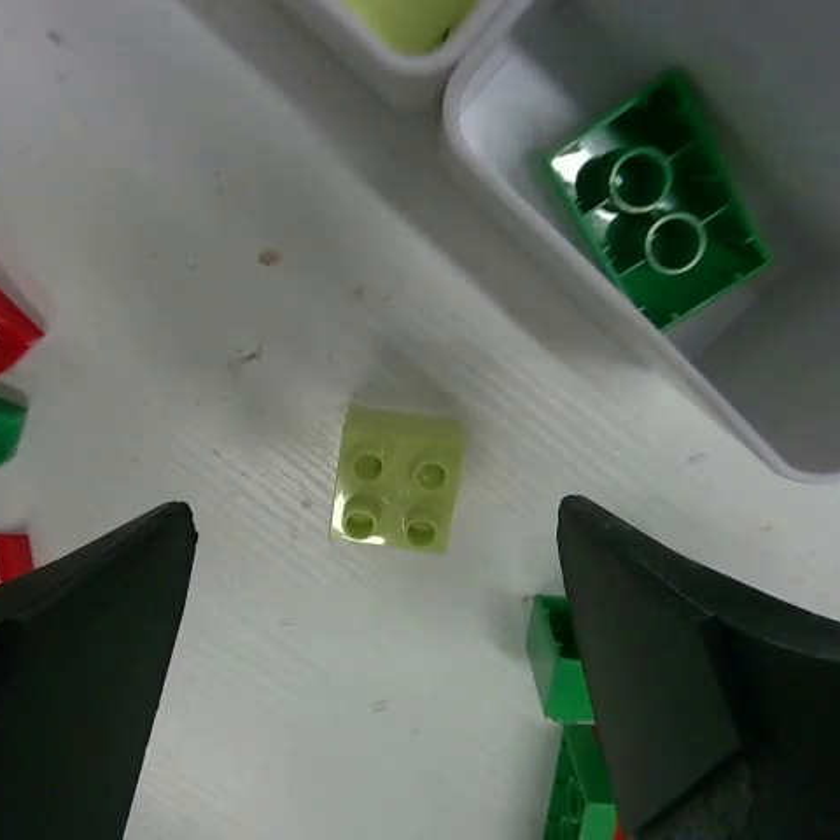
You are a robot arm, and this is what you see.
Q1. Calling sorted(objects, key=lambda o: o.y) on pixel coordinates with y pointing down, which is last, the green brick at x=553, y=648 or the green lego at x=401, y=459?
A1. The green brick

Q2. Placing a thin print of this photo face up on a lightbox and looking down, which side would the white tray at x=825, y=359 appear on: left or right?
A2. Right

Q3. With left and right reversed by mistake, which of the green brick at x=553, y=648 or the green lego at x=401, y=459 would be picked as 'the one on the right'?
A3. The green lego

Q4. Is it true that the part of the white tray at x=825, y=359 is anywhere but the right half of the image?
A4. No

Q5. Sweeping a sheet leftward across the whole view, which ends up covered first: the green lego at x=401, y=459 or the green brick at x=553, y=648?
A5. The green brick

